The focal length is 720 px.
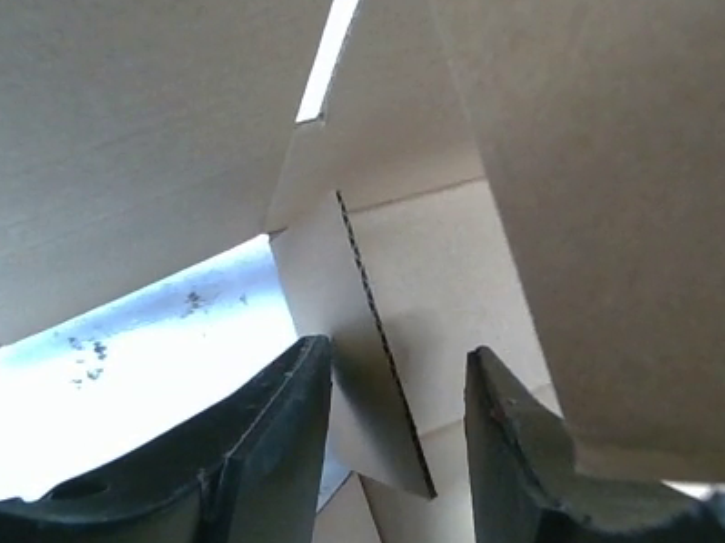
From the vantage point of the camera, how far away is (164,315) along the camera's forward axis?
0.555 ft

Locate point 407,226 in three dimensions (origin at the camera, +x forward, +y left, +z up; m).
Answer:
(0.188, -0.012, 0.012)

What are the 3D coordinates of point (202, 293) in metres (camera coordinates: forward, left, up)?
(0.173, 0.038, -0.005)

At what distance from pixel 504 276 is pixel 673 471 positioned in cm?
13.1

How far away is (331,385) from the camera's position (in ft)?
0.519

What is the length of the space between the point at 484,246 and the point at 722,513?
6.50 inches

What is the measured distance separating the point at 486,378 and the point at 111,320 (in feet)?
0.297

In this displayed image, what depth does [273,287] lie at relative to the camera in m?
0.179

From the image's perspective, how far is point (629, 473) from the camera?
71 mm

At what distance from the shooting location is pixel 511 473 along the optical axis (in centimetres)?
8.2

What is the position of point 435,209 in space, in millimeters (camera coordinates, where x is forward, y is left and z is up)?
(192, -20, 17)

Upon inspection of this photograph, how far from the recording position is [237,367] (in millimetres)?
171

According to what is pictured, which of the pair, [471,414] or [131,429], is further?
[131,429]

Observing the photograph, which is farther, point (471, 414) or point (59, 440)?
point (59, 440)

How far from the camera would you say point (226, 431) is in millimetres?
95

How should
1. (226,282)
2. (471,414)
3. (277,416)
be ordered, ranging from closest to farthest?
(277,416) → (471,414) → (226,282)

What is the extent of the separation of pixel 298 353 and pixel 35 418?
0.204 ft

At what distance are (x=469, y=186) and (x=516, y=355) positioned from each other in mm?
48

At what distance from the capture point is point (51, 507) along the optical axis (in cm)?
6.4

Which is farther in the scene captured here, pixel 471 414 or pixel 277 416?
pixel 471 414

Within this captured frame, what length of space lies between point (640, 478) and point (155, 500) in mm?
48

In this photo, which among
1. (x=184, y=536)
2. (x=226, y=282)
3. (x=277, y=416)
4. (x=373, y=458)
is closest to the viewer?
(x=184, y=536)

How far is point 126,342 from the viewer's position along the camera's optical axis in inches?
6.50
